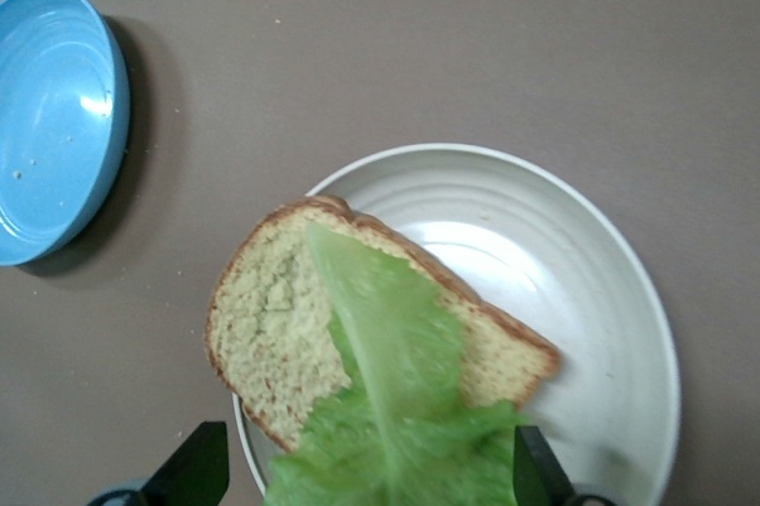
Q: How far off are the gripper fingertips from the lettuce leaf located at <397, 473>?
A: about 2.5 cm
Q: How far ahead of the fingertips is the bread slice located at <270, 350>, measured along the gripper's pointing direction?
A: about 6.2 cm
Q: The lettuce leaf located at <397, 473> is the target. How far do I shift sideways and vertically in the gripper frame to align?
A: right 0.7 cm, down 2.1 cm
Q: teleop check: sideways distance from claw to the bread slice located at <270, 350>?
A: left 5.1 cm
